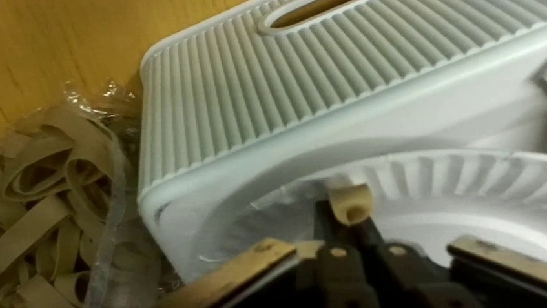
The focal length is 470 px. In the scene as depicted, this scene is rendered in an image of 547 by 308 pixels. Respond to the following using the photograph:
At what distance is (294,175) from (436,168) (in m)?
0.06

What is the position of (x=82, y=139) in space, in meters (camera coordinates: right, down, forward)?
(-0.090, -0.007, 0.222)

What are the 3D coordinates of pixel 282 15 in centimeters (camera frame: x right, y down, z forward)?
(0.5, -8.3, 29.0)

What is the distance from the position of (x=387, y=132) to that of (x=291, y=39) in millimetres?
88

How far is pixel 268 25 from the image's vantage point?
0.28 m

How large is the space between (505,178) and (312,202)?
69mm

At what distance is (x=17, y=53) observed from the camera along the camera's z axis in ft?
1.04

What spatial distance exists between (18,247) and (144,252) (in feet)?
0.21

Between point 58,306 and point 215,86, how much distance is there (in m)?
0.14

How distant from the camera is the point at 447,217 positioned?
188 mm

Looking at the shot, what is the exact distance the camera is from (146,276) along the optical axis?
23.6 centimetres

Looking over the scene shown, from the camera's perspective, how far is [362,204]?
163 millimetres

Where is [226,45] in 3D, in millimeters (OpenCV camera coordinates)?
(-28, -63, 280)

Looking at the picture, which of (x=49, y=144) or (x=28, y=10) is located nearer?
(x=49, y=144)

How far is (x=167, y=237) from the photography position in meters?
0.20

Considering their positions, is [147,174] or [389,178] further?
[147,174]

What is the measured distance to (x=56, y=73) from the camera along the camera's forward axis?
329 millimetres

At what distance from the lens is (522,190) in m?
0.17

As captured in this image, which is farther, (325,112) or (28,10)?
(28,10)

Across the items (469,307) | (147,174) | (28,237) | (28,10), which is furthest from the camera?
(28,10)

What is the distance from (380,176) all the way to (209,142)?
75mm

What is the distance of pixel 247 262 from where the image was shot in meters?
0.12

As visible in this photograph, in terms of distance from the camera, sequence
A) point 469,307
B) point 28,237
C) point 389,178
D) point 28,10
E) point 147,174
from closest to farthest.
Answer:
point 469,307
point 389,178
point 147,174
point 28,237
point 28,10
